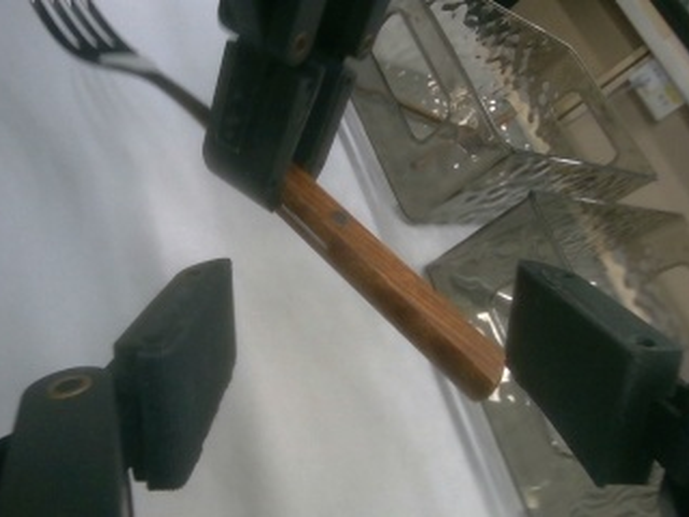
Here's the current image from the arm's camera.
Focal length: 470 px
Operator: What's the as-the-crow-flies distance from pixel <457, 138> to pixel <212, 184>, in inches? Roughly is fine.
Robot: about 5 inches
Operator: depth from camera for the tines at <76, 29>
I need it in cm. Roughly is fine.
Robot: about 20 centimetres
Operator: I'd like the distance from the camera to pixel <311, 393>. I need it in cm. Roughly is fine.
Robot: about 19 centimetres
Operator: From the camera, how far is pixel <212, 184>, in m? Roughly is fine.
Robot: about 0.21 metres
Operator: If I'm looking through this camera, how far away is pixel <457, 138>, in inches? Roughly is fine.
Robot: about 10 inches
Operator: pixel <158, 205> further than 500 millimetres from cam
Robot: no
